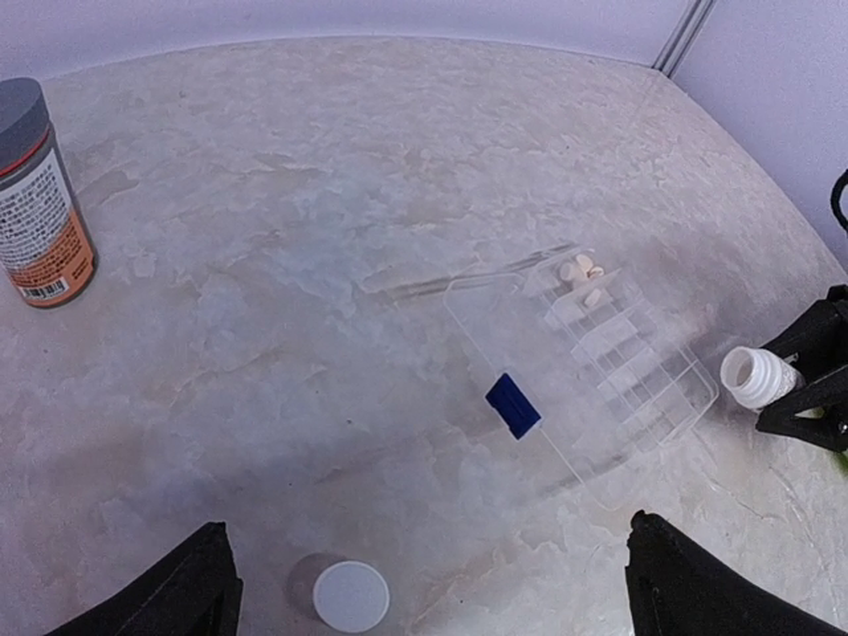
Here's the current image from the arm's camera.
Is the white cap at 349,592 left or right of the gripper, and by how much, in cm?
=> left by 2.9
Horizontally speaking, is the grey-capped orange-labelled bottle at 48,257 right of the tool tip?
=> no
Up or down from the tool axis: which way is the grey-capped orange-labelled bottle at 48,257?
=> up
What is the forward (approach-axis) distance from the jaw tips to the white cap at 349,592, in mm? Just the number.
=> 30
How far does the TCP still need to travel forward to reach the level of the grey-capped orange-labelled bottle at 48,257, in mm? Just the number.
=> 100
